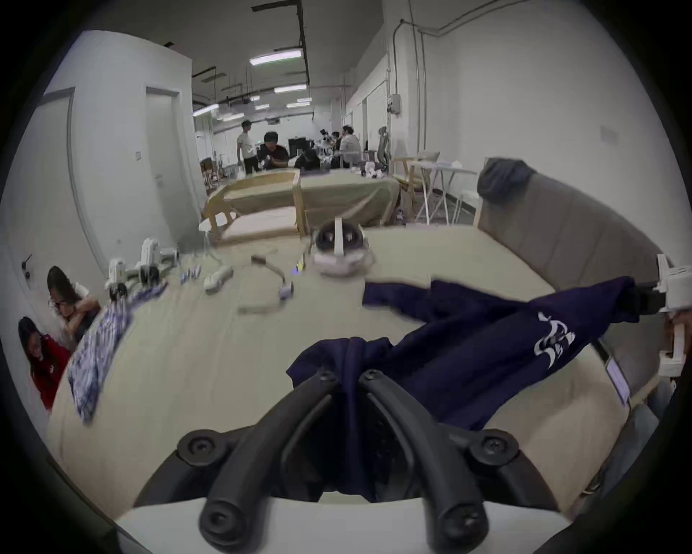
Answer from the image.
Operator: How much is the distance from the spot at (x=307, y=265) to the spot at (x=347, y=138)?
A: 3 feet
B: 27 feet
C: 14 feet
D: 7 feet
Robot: C
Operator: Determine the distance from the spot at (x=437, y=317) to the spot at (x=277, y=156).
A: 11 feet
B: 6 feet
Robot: A
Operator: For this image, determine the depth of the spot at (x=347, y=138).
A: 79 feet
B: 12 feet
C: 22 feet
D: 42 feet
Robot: B
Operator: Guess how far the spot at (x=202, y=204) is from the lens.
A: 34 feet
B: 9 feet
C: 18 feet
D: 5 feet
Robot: B
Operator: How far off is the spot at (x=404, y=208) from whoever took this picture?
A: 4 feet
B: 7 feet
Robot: B
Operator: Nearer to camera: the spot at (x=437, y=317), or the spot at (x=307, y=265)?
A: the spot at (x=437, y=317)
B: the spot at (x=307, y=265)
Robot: A
